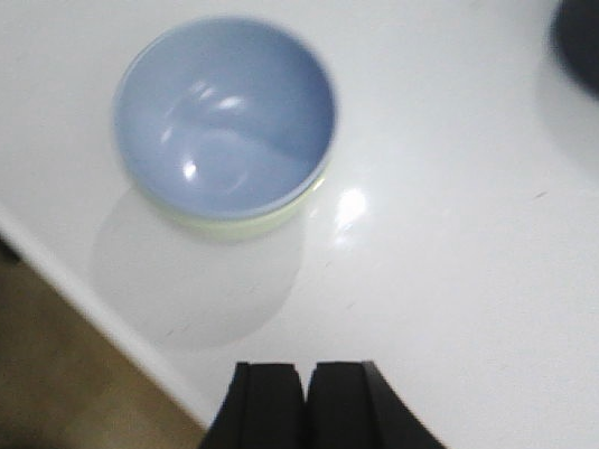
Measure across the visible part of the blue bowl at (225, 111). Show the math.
Actual span ≈ 13.4 cm
Edge pixels: (114, 118), (335, 118)
Apparent span = 335 - 114 = 221 px
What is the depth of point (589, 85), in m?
0.459
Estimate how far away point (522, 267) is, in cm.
38.9
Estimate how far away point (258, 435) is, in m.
0.087
